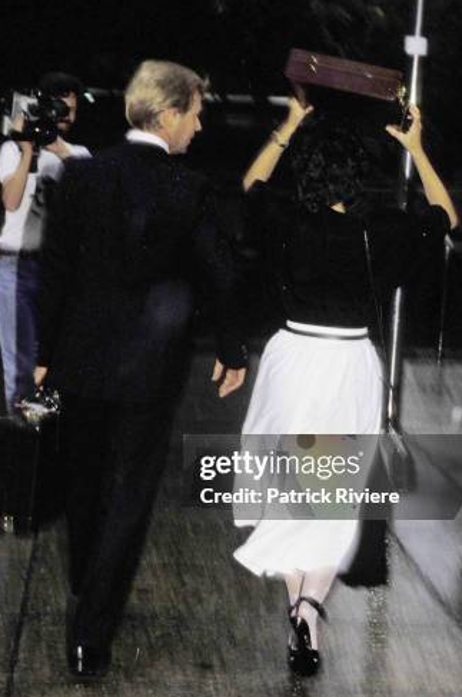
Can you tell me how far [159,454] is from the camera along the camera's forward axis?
891 cm

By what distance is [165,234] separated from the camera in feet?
28.1

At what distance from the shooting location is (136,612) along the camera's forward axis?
10094 mm

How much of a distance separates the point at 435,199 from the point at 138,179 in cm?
133

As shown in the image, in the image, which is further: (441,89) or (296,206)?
(441,89)

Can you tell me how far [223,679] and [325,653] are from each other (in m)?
0.72

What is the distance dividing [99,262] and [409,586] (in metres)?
2.85

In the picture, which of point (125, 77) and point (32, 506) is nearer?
point (32, 506)

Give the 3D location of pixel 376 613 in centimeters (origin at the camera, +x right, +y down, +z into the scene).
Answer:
(52, 94, 1031)

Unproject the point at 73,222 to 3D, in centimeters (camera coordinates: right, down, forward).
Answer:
(-46, -37, 860)

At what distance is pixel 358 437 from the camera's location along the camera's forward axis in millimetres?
9491

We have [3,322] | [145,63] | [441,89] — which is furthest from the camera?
[441,89]

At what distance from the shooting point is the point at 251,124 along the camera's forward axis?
47.3 meters

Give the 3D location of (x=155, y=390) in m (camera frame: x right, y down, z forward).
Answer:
(-0.23, 0.13, 8.78)

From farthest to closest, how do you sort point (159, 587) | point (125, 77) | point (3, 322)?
point (125, 77)
point (3, 322)
point (159, 587)

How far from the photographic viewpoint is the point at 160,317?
28.6ft

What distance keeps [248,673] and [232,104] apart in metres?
30.7

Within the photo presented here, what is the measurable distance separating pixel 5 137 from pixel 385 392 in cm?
226

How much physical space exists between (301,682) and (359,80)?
192cm

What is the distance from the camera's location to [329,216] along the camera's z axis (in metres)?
9.08

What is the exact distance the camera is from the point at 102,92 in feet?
109

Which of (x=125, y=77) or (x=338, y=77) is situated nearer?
(x=338, y=77)

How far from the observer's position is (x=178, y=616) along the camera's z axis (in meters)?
10.0
